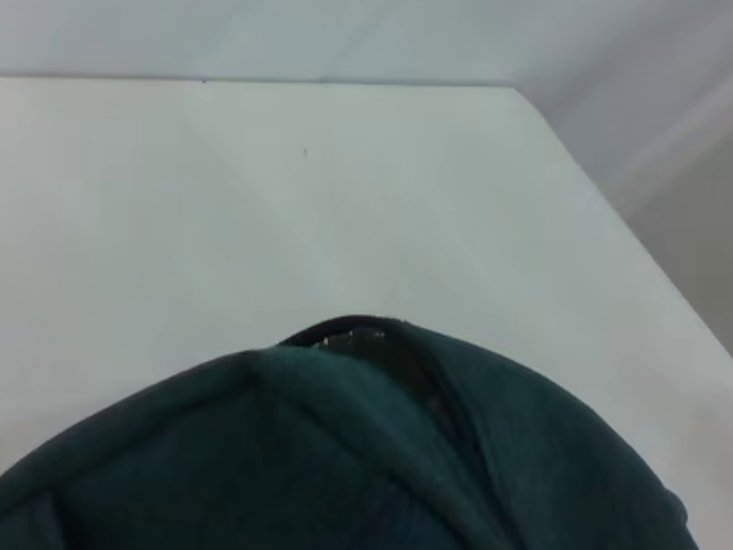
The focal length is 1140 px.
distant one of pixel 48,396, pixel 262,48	Pixel 262,48.
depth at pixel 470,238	67.7 cm.
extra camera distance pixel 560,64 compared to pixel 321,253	31.4 cm.
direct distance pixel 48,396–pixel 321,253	19.9 cm.
